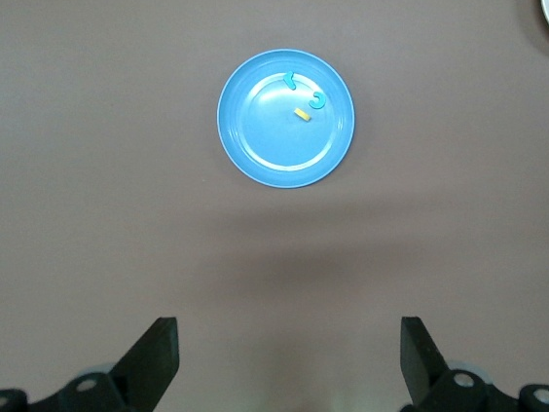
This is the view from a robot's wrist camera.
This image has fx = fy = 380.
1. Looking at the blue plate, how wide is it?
about 0.197 m
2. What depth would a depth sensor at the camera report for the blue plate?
about 0.557 m
